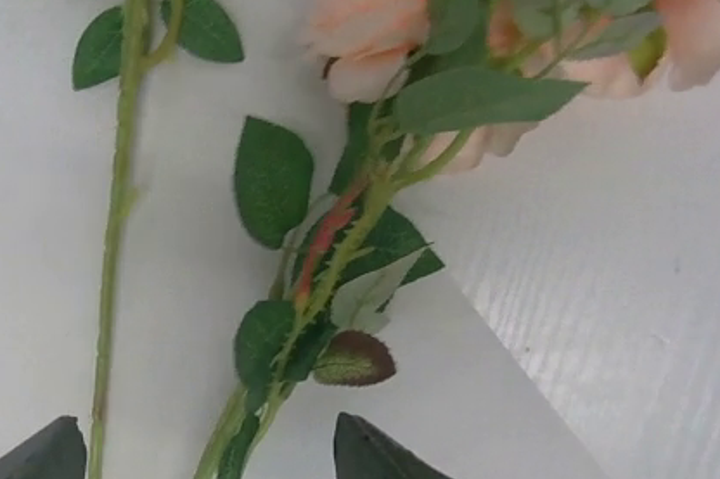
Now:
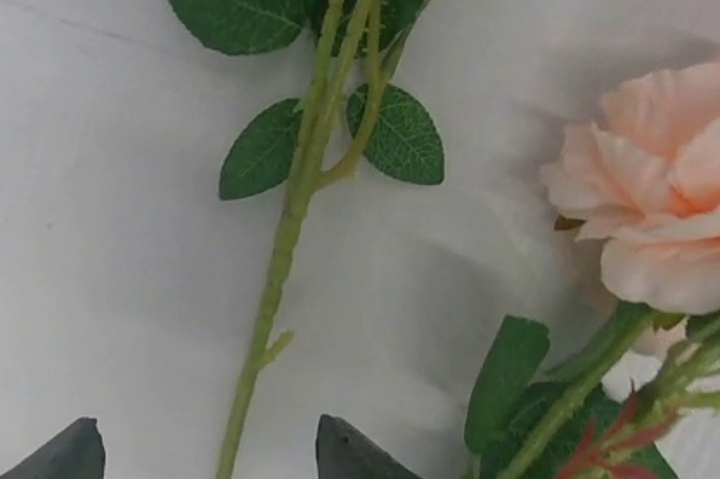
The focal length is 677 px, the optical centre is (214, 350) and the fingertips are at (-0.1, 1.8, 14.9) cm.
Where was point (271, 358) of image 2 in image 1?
[127, 212]
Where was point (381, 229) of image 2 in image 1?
[204, 103]
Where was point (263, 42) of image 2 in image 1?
out of view
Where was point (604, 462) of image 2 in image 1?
[345, 241]
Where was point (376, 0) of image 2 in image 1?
out of view
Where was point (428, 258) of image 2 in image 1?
[240, 120]
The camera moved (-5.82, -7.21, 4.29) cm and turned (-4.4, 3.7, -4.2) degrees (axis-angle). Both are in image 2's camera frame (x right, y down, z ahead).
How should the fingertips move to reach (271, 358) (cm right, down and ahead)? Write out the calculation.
Match in image 1: (127, 212)
Lens distortion: small
Without the rotation = (127, 212) rotated by (4.4, -3.7, 4.2) degrees = (93, 147)
Shift in y = 147 - 358 = -211 px
Pixels from centre = 147 - 350 = -203 px
Depth = (focal length * move down - pixels from centre * move ahead) / shift = (677 * (-7.21) - (-203) * 4.29) / (-211) = (-4881.17 - (-870.87)) / (-211) = -4010.3 / (-211) = 19.0 cm
Right of the camera = (x - centre x) * depth / focal length = (271 - 214) * 19.0 / 677 = 1.6 cm
Down from the camera = (y - centre y) * depth / focal length = (358 - 350) * 19.0 / 677 = 0.2 cm
From the fingertips = (right, down, depth) - fingertips = (1.6, 0.2, 19.0) - (-0.1, 1.8, 14.9) = (1.7, -1.6, 4.1) cm
Would the fingertips close on that exact spot? no
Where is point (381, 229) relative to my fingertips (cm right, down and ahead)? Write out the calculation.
Match in image 1: (204, 103)
Lens distortion: small
Without the rotation = (204, 103) rotated by (4.4, -3.7, 4.2) degrees = (180, 40)
Shift in x = 180 - 381 = -201 px
Pixels from centre = 180 - 214 = -34 px
Depth = (focal length * move right - pixels from centre * move ahead) / shift = (677 * (-5.82) - (-34) * 4.29) / (-201) = (-3940.14 - (-145.86)) / (-201) = -3794.28 / (-201) = 18.9 cm
Right of the camera = (x - centre x) * depth / focal length = (381 - 214) * 18.9 / 677 = 4.7 cm
Down from the camera = (y - centre y) * depth / focal length = (229 - 350) * 18.9 / 677 = -3.4 cm
From the fingertips = (right, down, depth) - fingertips = (4.7, -3.4, 18.9) - (-0.1, 1.8, 14.9) = (4.8, -5.2, 4.0) cm
Would the fingertips close on that exact spot? no
